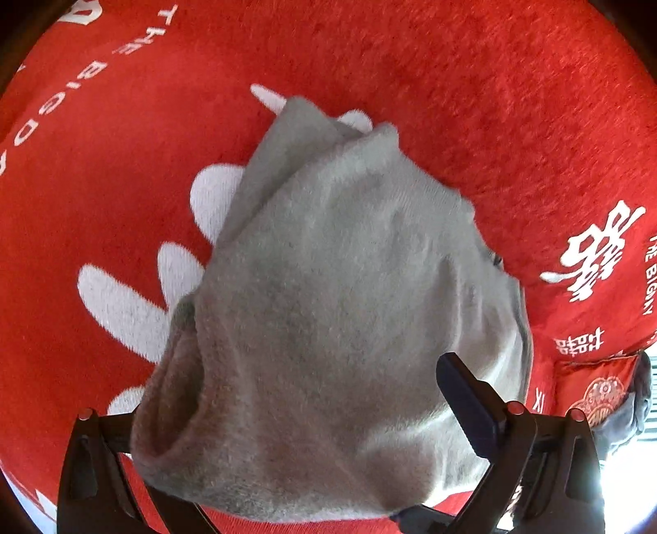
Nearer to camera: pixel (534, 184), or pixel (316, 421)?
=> That's pixel (316, 421).
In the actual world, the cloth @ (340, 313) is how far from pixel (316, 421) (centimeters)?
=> ~5.4 cm
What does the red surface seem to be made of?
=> It seems to be made of soft, plush fabric.
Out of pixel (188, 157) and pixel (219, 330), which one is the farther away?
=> The farther one is pixel (188, 157).
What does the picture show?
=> It shows a robot-style black gripper near a rumpled grey cloth on red fabric with white designs.
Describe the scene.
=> A crumpled grey cloth lies on a bright red, plush-looking fabric decorated with white shapes, lettering and Chinese-style characters. Black gripper fingers reach in from the bottom of the view. At the right, there is a red item with a pale ornate design and some dark grey fabric beside a bright area.
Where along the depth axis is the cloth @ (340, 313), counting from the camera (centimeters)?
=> Somewhere near 12.5 cm.
